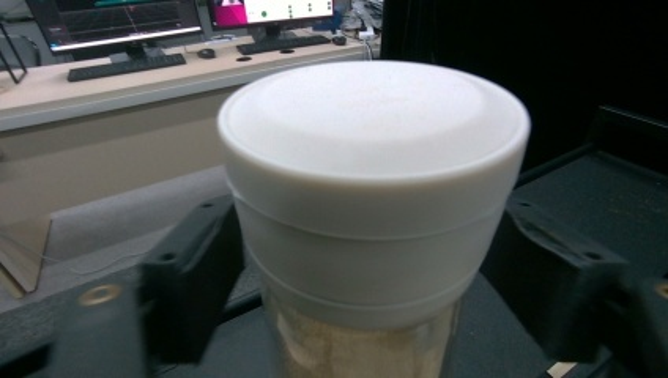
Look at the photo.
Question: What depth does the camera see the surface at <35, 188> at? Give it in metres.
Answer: That's 1.217 metres.

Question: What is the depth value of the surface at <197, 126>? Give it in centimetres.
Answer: Depth: 142.5 centimetres.

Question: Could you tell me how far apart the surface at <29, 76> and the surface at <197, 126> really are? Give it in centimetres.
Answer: Approximately 125.3 centimetres.

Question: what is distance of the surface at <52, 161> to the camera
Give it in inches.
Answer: The surface at <52, 161> sits about 47.9 inches away.

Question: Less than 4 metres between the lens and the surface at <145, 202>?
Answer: yes

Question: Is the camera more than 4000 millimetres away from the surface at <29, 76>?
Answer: no

